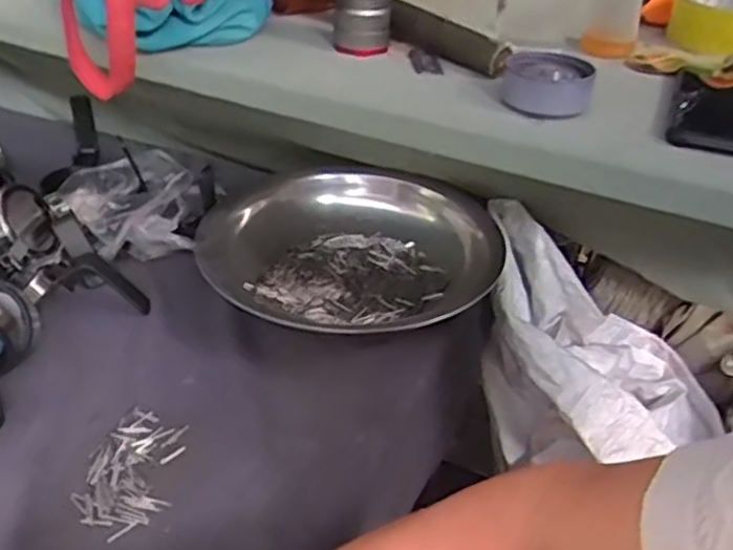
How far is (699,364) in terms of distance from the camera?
79.2cm

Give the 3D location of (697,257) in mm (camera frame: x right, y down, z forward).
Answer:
(285, -15, 633)

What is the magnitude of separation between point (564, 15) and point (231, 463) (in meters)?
0.600

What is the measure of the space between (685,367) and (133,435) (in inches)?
22.46

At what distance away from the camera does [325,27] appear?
687mm

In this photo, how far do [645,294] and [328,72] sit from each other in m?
0.412

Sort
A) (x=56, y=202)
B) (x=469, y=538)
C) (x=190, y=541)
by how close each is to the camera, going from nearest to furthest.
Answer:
(x=469, y=538) → (x=190, y=541) → (x=56, y=202)

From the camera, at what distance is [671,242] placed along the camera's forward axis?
2.012 ft

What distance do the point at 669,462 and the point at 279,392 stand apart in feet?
0.975

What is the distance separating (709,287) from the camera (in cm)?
68.5

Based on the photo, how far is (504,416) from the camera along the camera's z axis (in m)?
0.826

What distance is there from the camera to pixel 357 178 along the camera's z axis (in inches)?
29.29

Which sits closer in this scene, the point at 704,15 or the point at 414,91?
the point at 414,91

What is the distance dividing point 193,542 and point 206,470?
0.051 metres

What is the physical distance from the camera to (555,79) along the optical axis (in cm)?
56.3

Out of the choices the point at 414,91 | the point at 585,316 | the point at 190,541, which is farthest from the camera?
the point at 585,316

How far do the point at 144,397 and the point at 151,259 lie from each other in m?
0.175

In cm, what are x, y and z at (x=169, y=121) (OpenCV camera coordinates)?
(-23.4, -18.2, 87.2)

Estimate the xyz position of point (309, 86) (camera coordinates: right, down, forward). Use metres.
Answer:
(-0.045, -0.150, 0.586)

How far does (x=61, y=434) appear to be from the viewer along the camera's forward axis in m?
0.517

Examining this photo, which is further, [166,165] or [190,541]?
[166,165]

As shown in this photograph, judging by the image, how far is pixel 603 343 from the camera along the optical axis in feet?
2.538

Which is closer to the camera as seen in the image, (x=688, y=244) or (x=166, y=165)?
(x=688, y=244)
